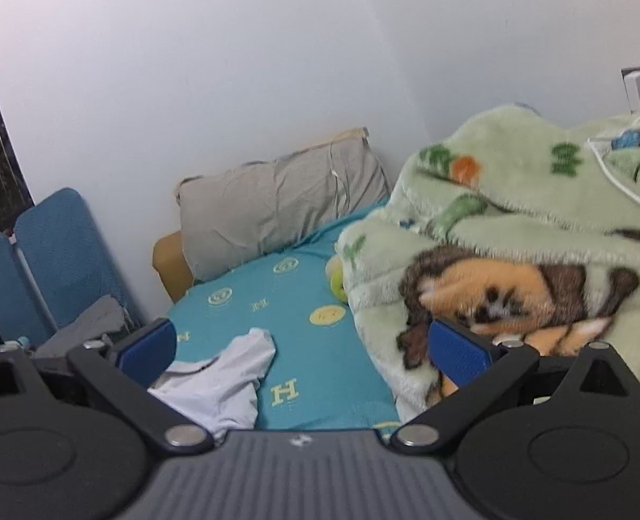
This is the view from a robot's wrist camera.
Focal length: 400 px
Prompt: How much farther away does the spot at pixel [397, 73] sit than the spot at pixel [376, 333], in meters? Number only.
Response: 1.01

Prompt: Estimate depth: the spot at pixel [9, 216]. (Unit: meters) Number only.
Response: 1.36

Prompt: how far is it the spot at pixel [431, 384] to the spot at pixel [9, 216]
(Unit: meters) Number only.
Response: 1.84

Prompt: I need the actual distance from the spot at pixel [492, 374] to the spot at pixel [343, 131], not the on-screen one. (Unit: meters) Number only.
Response: 1.35

Prompt: Tell me how far it is between the spot at pixel [368, 112] and the spot at pixel [397, 73]. (Unit: meters) Number only.
Response: 0.20

Prompt: Check if the spot at pixel [431, 384] is closer to camera than the spot at pixel [343, 131]. (Y/N)
Response: Y.

